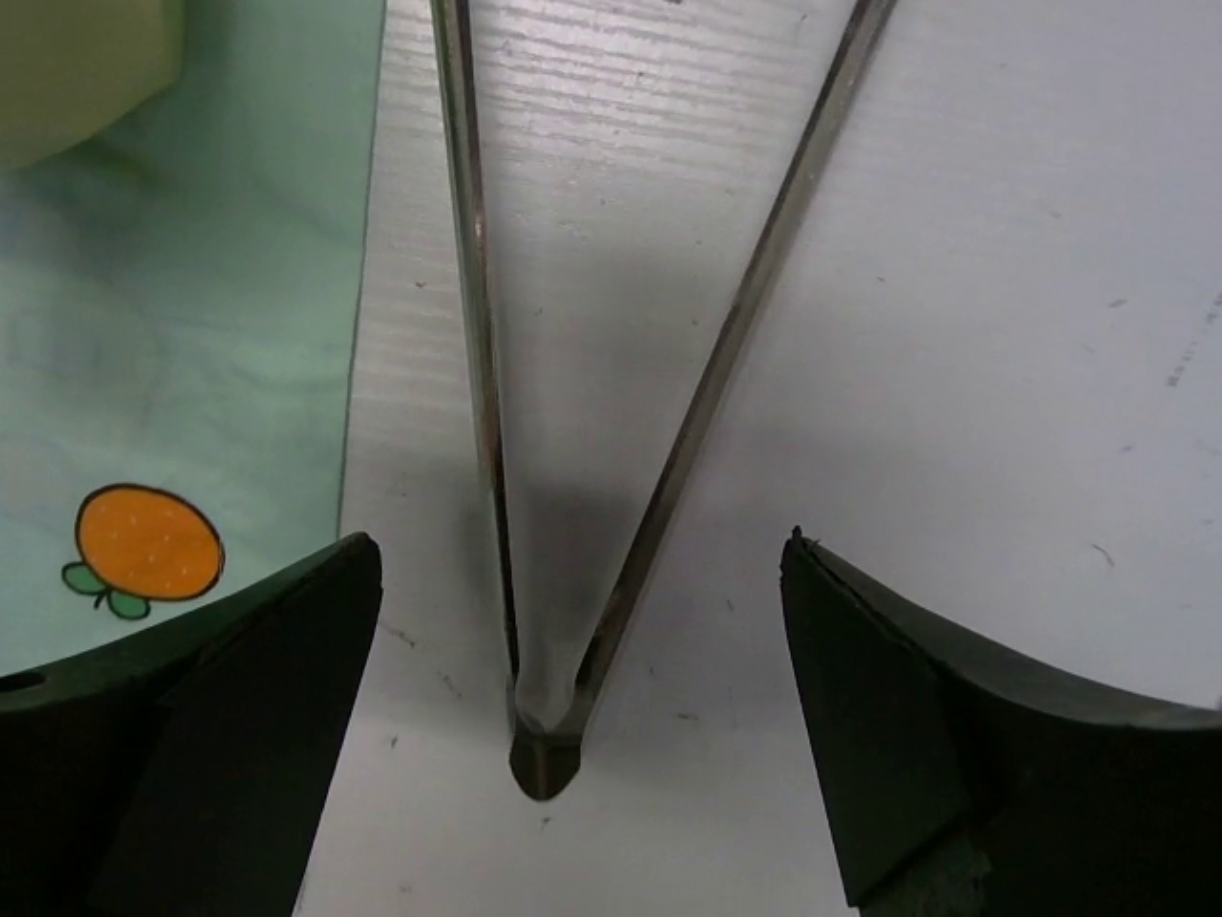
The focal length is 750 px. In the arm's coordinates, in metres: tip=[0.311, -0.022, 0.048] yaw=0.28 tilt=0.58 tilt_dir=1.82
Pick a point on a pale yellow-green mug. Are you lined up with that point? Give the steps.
Pale yellow-green mug: pixel (83, 62)
Going straight down, the gripper lands at: (583, 492)
Gap right in the picture ≈ -0.078 m
Gap up in the picture ≈ 0.086 m
Picture right, in the arm's axes = (cos(yaw), sin(yaw)) = (cos(0.28), sin(0.28)) = (0.961, 0.276)
Picture up, in the arm's axes = (-sin(yaw), cos(yaw)) = (-0.276, 0.961)
Move = gap right × picture right + gap up × picture up = -0.078 × (0.961, 0.276) + 0.086 × (-0.276, 0.961) = (-0.099, 0.061) m
Target = tip + move = (0.311, -0.022) + (-0.099, 0.061) = (0.212, 0.039) m
Distance to move = √((-0.099)² + 0.061²) = 0.116 m
Lined up (within 0.02 m)? 0.116 ≥ 0.02, so no
